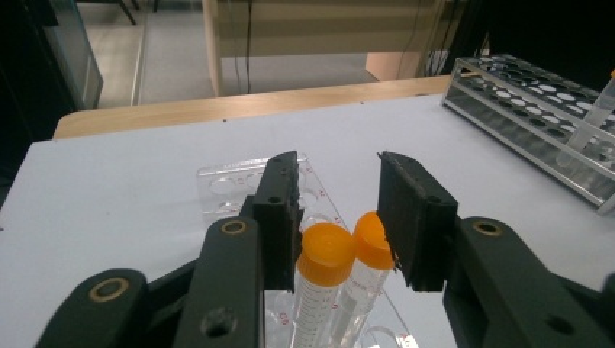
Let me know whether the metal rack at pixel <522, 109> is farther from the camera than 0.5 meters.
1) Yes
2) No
2

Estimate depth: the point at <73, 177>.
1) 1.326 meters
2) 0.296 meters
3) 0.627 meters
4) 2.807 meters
2

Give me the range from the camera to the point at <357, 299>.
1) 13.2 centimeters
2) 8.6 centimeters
1

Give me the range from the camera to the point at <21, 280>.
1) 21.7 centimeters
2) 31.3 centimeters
1

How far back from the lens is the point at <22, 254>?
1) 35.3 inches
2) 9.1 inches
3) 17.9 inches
2

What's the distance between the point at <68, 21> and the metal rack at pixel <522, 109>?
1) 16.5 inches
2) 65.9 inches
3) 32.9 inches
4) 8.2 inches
2

